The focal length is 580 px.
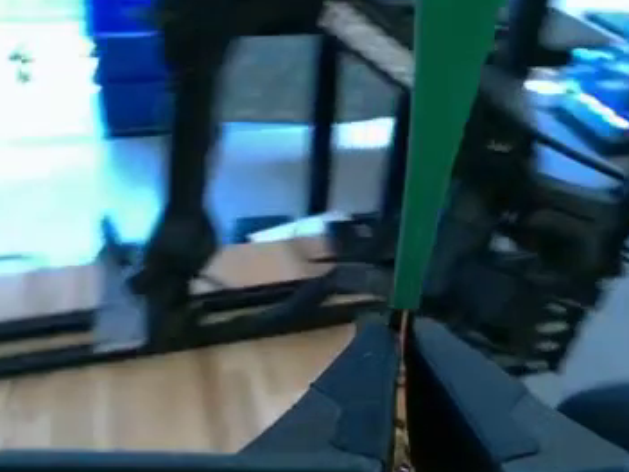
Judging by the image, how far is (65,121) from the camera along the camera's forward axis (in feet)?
8.61

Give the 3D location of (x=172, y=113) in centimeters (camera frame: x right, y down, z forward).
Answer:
(-12.1, -10.4, 50.5)

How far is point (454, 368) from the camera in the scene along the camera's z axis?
0.08 m

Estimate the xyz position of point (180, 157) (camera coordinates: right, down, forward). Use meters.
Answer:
(-0.120, -0.070, 0.527)

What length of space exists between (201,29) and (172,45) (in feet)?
0.09

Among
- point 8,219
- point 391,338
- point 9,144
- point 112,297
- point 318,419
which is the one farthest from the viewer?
point 9,144

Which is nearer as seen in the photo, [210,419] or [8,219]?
[210,419]

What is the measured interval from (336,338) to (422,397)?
2.081ft

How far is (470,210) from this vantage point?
45.5 cm

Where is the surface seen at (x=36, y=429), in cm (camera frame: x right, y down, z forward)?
(-27.5, 19.2, 58.1)

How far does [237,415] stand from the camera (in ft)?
2.01

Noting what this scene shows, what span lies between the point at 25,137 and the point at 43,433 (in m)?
2.21

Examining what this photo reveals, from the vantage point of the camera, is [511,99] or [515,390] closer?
[515,390]

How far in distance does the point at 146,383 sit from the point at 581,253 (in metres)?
0.46

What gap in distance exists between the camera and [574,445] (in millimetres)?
59

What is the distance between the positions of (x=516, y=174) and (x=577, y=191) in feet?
0.20

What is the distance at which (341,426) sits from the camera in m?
0.06

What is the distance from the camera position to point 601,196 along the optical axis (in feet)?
1.50

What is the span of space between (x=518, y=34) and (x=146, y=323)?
19.27 inches

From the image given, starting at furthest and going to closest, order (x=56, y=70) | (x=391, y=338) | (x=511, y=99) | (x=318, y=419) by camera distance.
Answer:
1. (x=56, y=70)
2. (x=511, y=99)
3. (x=391, y=338)
4. (x=318, y=419)

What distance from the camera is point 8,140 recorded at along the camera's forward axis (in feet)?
8.02

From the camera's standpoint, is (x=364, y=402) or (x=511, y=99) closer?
(x=364, y=402)

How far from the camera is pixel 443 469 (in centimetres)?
7.3
